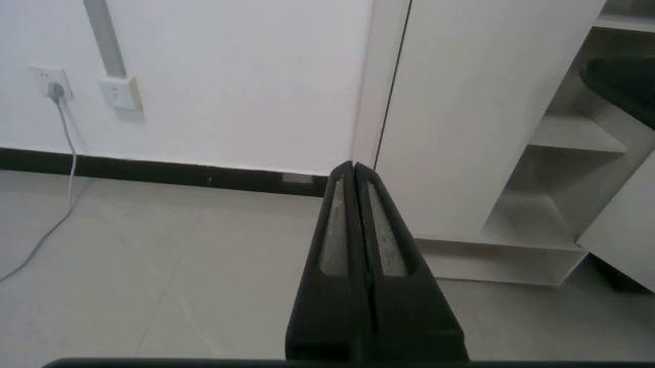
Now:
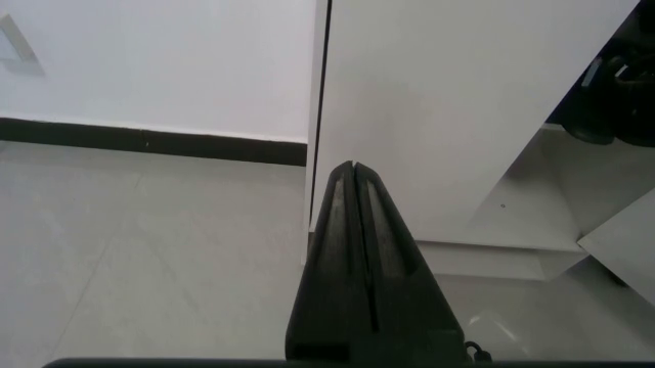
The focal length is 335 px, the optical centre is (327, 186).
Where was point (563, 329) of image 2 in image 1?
[574, 324]
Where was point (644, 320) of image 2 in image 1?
[640, 317]
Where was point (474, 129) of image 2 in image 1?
[489, 140]
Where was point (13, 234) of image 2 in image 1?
[104, 248]
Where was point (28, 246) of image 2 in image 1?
[116, 258]
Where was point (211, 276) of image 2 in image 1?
[273, 281]
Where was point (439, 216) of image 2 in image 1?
[465, 216]
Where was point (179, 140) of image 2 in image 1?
[240, 175]
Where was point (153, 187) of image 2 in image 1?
[217, 213]
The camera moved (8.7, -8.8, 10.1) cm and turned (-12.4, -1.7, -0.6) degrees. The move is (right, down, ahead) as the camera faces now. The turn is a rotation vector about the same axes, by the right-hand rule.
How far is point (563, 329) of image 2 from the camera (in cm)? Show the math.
Same point in image 1: (574, 324)
Lens distortion: small
Without the rotation = (574, 324) rotated by (12.4, 1.7, 0.6) degrees = (572, 249)
Disparity in y = 249 - 329 = -80 px
Pixels from centre = 249 - 186 = 63 px
Depth = (focal length · move down - pixels from centre · move ahead) / disparity = (335 · (-8.8) - 63 · 10.1) / (-80) = (-2948 - 636.3) / (-80) = -3584.3 / (-80) = 44.8 cm
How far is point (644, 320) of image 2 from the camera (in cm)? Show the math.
Same point in image 1: (640, 317)
Lens distortion: small
Without the rotation = (640, 317) rotated by (12.4, 1.7, 0.6) degrees = (639, 244)
Disparity in y = 244 - 320 = -76 px
Pixels from centre = 244 - 186 = 58 px
Depth = (focal length · move down - pixels from centre · move ahead) / disparity = (335 · (-8.8) - 58 · 10.1) / (-76) = (-2948 - 585.8) / (-76) = -3533.8 / (-76) = 46.5 cm
